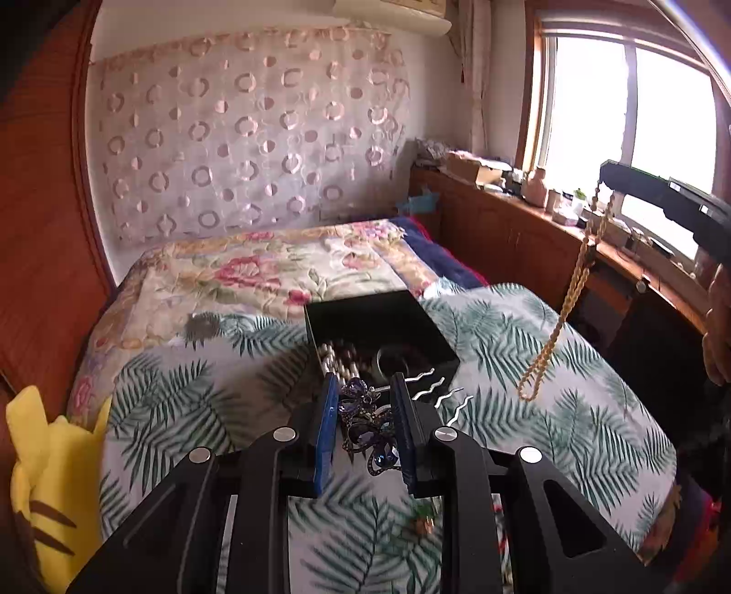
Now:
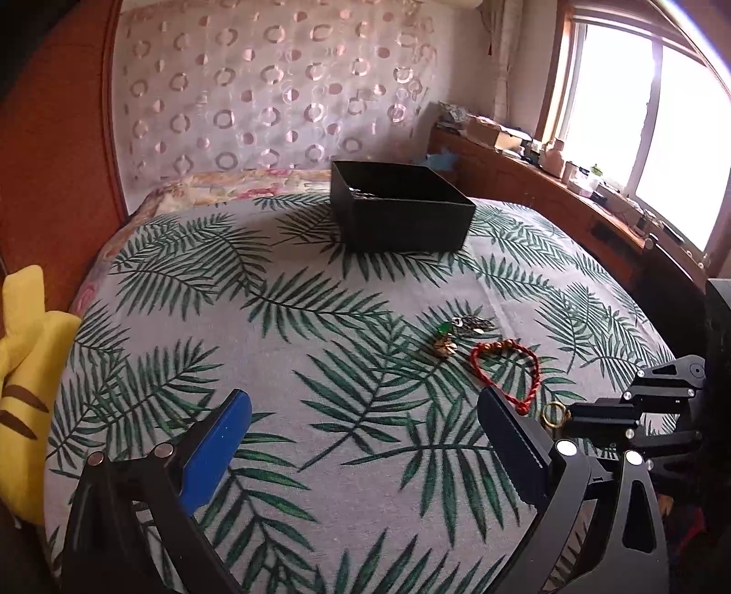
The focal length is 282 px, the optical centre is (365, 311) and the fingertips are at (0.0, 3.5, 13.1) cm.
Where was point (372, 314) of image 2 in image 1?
[359, 502]
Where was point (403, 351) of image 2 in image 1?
[388, 535]
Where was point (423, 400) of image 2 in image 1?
[405, 572]
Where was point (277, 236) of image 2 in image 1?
[260, 403]
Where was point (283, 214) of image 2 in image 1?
[262, 366]
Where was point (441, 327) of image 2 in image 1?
[421, 507]
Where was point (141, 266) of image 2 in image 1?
[137, 435]
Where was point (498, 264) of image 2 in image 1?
[484, 401]
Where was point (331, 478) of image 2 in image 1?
out of view
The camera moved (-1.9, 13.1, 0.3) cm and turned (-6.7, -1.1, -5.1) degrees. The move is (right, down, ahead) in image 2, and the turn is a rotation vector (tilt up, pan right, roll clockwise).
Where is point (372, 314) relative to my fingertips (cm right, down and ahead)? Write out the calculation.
Same point in image 1: (359, 502)
Lens distortion: too large to triangulate
Depth by eye ≈ 20.8 cm
Right of the camera = (x − centre x) × depth / focal length = (372 − 365) × 20.8 / 282 = 0.5 cm
Down from the camera = (y − centre y) × depth / focal length = (314 − 311) × 20.8 / 282 = 0.2 cm
From the fingertips = (right, down, depth) − fingertips = (0.5, 0.2, 20.8) − (0.0, 3.5, 13.1) = (0.5, -3.3, 7.7) cm
Between the fingers? no
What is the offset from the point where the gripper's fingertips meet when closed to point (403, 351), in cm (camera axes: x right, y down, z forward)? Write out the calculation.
Same point in image 1: (388, 535)
Lens distortion: too large to triangulate
Depth by eye ≈ 18.7 cm
Right of the camera = (x − centre x) × depth / focal length = (403 − 365) × 18.7 / 282 = 2.5 cm
Down from the camera = (y − centre y) × depth / focal length = (351 − 311) × 18.7 / 282 = 2.7 cm
From the fingertips = (right, down, depth) − fingertips = (2.5, 2.7, 18.7) − (0.0, 3.5, 13.1) = (2.5, -0.8, 5.6) cm
Between the fingers? no
